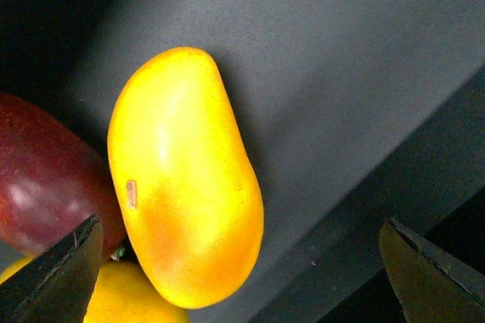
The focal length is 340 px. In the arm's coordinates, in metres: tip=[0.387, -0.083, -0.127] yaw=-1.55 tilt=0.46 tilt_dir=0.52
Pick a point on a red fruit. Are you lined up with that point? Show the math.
Red fruit: at (19, 170)
Where the gripper would land: (255, 195)
Offset right in the image ≈ -0.099 m
Offset up in the image ≈ 0.008 m
Image right, in the arm's axes = (cos(yaw), sin(yaw)) = (cos(-1.55), sin(-1.55)) = (0.021, -1.000)
Image up, in the arm's axes = (-sin(yaw), cos(yaw)) = (1.000, 0.021)
Move = offset right × image right + offset up × image up = -0.099 × (0.021, -1.000) + 0.008 × (1.000, 0.021) = (0.006, 0.099) m
Target = tip + move = (0.387, -0.083) + (0.006, 0.099) = (0.393, 0.016) m
Length of the move = √(0.006² + 0.099²) = 0.099 m
Lined up (within 0.02 m)? 0.099 ≥ 0.02, so no
